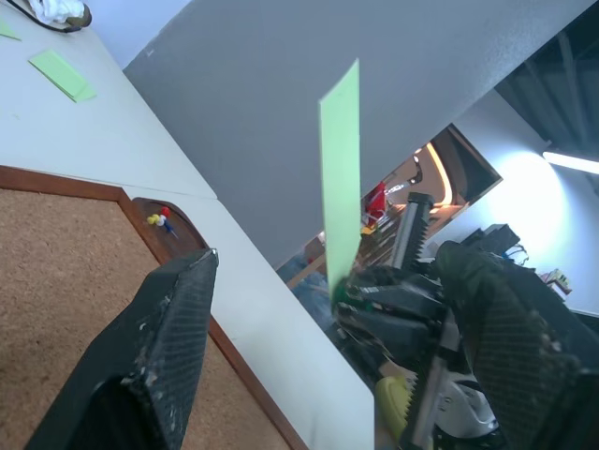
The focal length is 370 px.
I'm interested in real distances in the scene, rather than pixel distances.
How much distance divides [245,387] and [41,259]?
16.7 cm

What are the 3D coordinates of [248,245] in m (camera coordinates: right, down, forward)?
(-0.082, 0.028, 0.594)

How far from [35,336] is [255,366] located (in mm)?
207

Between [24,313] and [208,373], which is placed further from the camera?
[208,373]

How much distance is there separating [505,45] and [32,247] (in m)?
0.930

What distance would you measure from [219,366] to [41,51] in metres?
0.435

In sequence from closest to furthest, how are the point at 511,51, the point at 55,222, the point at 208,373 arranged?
the point at 55,222
the point at 208,373
the point at 511,51

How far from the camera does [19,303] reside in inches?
6.81

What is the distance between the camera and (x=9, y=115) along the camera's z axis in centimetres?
28.7

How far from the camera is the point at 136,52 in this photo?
784 mm

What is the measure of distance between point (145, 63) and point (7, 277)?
74.1 centimetres

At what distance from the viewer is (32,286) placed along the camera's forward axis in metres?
0.185

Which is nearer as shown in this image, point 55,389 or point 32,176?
point 55,389

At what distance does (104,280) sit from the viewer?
23.2 cm

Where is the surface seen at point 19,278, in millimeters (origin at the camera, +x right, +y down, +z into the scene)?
(-141, 26, 182)

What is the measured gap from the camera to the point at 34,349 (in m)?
0.164

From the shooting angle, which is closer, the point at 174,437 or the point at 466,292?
the point at 174,437

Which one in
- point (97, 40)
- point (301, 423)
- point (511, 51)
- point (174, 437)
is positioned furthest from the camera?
point (511, 51)

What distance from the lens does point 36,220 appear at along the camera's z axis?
0.219m

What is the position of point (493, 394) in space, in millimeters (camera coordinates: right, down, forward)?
(41, 35, 77)

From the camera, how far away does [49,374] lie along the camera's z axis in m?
0.162

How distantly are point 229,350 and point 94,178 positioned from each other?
0.197 metres

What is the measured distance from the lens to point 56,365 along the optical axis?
16.7 centimetres
